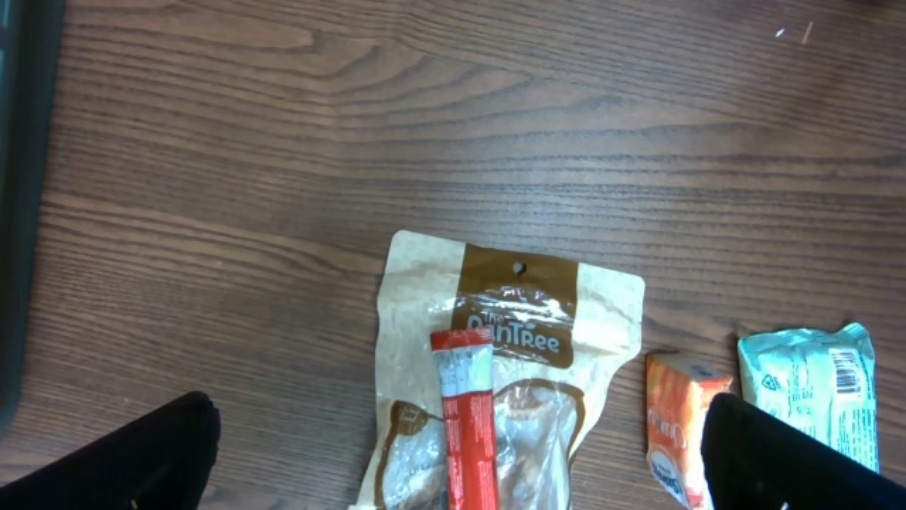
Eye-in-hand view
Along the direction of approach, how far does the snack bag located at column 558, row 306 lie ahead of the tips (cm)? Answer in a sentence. Projected onto the approach axis, the distance from the fingertips to the snack bag located at column 558, row 306 comes to 15.5 cm.
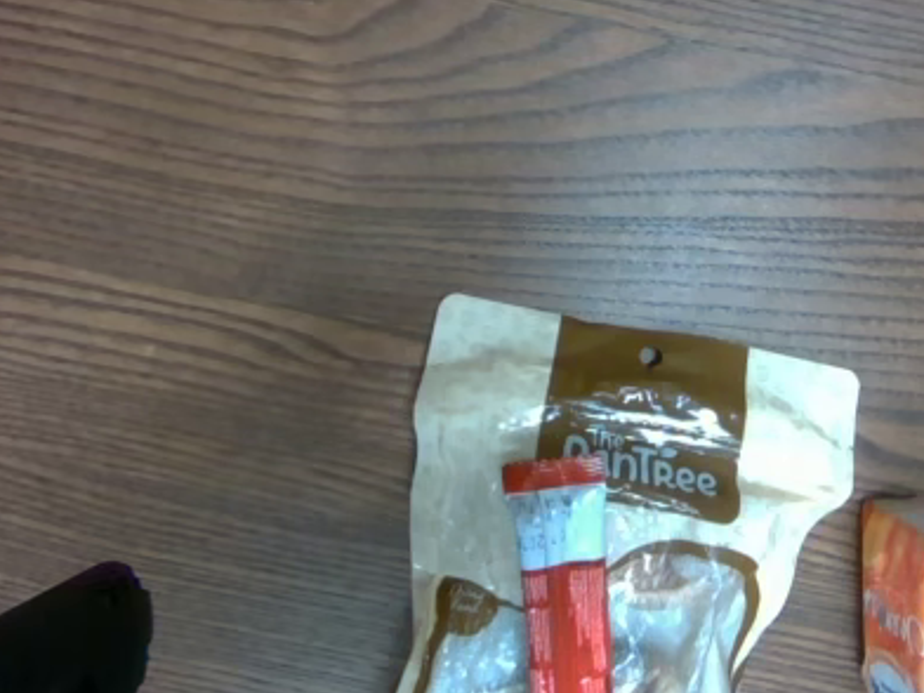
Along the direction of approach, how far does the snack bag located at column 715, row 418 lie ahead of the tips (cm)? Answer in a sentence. Projected onto the approach axis, the distance from the fingertips to the snack bag located at column 715, row 418 comes to 15.5 cm.
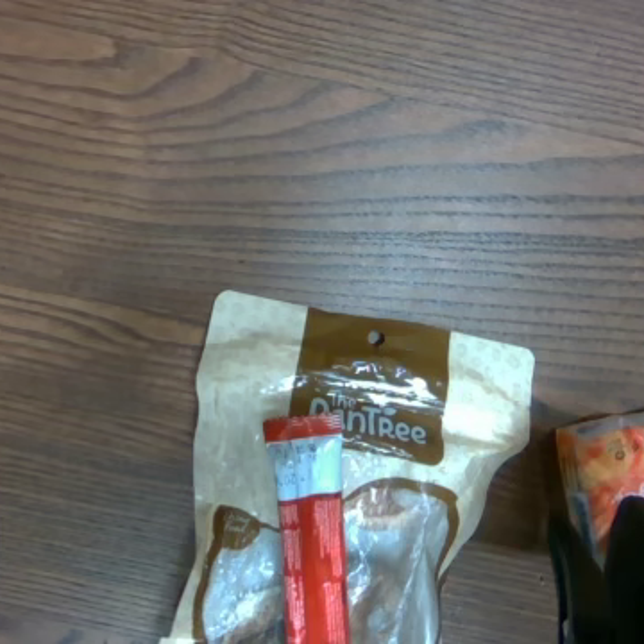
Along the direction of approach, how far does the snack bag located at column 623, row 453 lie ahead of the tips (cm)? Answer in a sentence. Projected onto the approach axis, the distance from the fingertips to the snack bag located at column 623, row 453 comes to 13.7 cm.
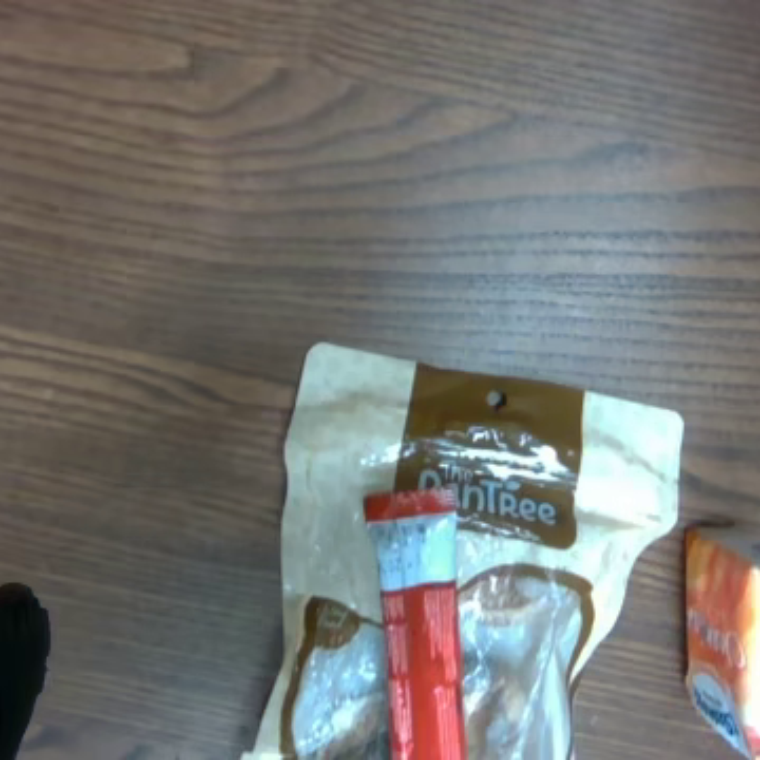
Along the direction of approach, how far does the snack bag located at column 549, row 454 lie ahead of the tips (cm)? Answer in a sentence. Projected onto the approach axis, the distance from the fingertips to the snack bag located at column 549, row 454 comes to 15.5 cm.
